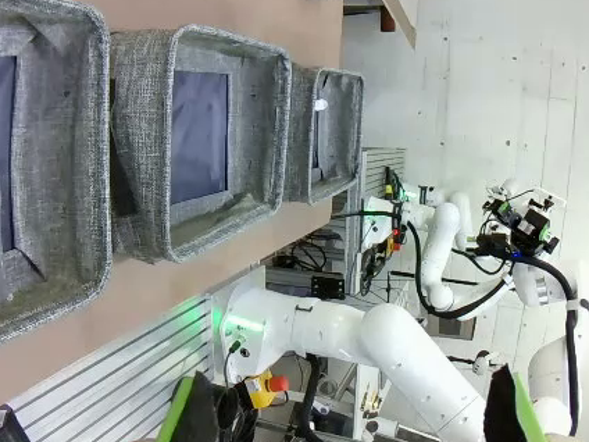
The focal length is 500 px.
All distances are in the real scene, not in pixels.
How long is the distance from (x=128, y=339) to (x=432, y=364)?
52.2cm

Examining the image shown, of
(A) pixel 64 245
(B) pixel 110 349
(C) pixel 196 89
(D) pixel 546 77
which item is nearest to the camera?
(A) pixel 64 245

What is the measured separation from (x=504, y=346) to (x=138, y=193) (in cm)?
373.5

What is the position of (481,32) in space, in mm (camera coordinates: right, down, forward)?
(1305, -1356, 3257)

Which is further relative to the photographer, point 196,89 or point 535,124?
point 535,124

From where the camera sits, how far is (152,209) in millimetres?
440

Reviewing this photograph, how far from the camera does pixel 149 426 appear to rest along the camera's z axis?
0.805m

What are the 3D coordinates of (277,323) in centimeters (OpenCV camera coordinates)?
(-3.5, 19.9, 97.5)

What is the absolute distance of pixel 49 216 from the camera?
392mm

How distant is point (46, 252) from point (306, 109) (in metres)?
0.461

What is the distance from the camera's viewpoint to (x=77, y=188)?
37.9 cm

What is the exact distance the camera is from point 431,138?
357.4cm

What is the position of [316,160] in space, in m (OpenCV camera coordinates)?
(0.042, -0.120, 0.992)

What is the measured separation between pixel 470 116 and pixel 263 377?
2907 millimetres

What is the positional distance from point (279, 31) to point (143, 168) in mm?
464

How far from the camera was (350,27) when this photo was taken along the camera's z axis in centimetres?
365.3

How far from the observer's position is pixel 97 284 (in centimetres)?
37.3

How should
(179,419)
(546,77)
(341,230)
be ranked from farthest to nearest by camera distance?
(546,77)
(341,230)
(179,419)

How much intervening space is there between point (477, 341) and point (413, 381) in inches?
123.33

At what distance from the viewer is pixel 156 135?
1.374 ft

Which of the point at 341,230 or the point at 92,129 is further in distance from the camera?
the point at 341,230

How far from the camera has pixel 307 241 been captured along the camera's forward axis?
2.590 m

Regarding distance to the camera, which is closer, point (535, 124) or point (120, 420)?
point (120, 420)
